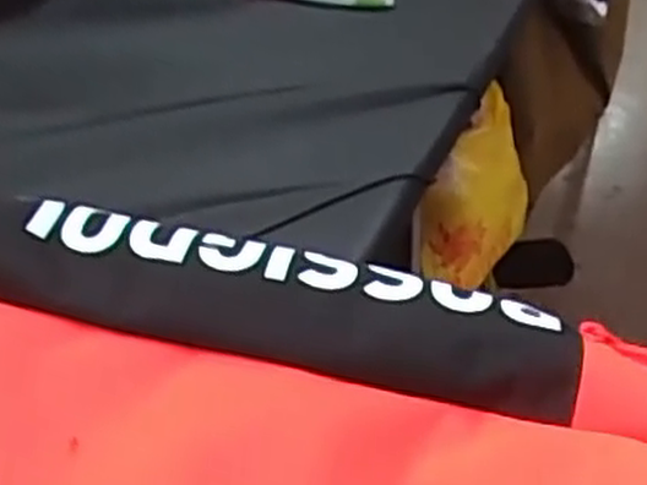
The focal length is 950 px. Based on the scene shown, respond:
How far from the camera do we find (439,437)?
13.90 inches

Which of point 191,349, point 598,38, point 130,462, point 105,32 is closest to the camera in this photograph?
point 130,462

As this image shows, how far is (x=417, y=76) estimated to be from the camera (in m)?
0.925

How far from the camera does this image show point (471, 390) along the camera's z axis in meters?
0.367

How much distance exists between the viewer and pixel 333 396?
14.35 inches

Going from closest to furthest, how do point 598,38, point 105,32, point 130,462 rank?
point 130,462
point 105,32
point 598,38

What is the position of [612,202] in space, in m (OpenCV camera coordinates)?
(0.500, -0.069, 1.629)

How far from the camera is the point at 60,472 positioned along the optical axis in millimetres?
324

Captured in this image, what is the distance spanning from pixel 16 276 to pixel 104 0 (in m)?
0.308

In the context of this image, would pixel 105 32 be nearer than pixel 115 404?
No

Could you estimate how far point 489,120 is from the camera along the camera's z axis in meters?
0.805

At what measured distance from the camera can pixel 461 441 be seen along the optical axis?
0.351m

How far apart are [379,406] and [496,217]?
1.814 ft

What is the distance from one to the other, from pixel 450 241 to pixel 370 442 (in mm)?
504

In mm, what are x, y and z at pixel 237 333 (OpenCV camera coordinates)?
(-34, 37, 378)

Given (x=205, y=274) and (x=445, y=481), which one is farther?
(x=205, y=274)

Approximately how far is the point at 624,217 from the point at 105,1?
1.143 meters

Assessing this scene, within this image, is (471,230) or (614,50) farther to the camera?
(614,50)

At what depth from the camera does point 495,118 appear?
810 millimetres

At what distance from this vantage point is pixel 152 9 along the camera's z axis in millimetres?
640

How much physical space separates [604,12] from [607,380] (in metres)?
0.874

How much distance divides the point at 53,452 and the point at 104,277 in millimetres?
83

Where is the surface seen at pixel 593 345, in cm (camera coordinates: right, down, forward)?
(11.0, 4.2, 38.1)
